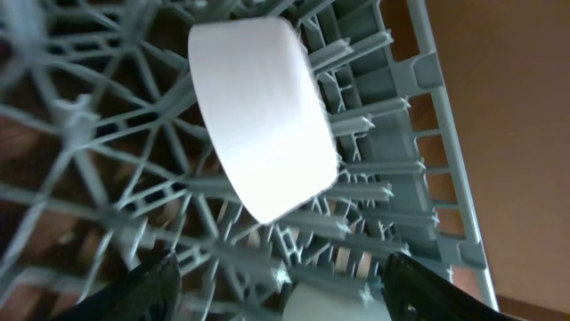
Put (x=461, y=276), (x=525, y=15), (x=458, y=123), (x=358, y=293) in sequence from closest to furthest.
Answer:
(x=358, y=293) → (x=461, y=276) → (x=525, y=15) → (x=458, y=123)

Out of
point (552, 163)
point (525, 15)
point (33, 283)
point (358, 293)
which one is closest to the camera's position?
point (33, 283)

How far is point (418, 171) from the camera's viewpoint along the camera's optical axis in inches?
11.21

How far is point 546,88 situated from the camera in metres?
0.371

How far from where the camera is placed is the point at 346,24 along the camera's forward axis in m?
0.306

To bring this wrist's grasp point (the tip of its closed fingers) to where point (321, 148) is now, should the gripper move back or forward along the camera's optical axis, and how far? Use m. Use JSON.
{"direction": "forward", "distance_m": 0.049}

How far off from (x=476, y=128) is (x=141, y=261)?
0.494m

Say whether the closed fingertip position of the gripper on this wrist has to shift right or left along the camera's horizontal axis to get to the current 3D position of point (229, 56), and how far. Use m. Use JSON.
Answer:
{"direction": "left", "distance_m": 0.023}

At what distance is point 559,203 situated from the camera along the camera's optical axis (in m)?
0.419

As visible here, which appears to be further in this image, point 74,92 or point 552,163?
point 552,163

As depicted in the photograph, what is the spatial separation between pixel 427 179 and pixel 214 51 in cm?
26.3

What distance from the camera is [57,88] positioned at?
16.2 cm

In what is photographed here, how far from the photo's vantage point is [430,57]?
263 millimetres

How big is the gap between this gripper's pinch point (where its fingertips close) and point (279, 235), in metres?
0.151

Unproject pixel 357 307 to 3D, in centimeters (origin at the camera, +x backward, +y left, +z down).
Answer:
(-20.1, -5.2, 10.3)

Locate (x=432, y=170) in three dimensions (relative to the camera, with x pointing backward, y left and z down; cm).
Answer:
(-28.9, -15.0, 1.1)

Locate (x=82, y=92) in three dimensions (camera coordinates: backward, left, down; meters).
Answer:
(-0.168, 0.118, -0.040)

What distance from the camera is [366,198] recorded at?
23.1 centimetres

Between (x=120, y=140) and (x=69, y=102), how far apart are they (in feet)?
0.109

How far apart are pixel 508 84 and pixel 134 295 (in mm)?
500

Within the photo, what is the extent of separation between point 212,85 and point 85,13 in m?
0.116

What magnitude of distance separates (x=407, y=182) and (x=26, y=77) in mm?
320

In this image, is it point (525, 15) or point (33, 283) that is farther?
point (525, 15)

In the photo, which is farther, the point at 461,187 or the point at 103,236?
the point at 461,187

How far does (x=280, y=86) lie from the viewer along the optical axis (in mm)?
130

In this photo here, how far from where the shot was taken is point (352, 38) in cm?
30.6

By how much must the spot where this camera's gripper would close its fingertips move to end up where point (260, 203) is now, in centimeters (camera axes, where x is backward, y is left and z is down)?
(-3.8, 1.0, -1.5)
